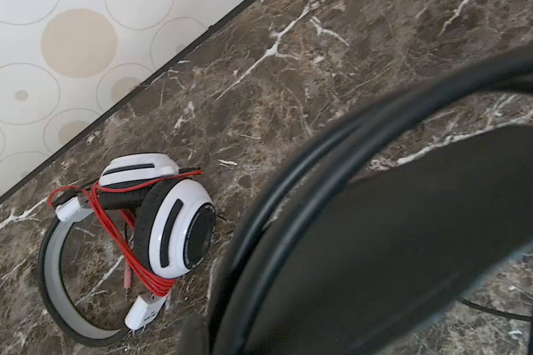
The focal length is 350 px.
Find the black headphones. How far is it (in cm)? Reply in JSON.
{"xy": [143, 185], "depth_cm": 37.2}
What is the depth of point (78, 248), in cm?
48.3
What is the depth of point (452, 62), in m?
0.39
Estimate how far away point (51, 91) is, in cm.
53.3
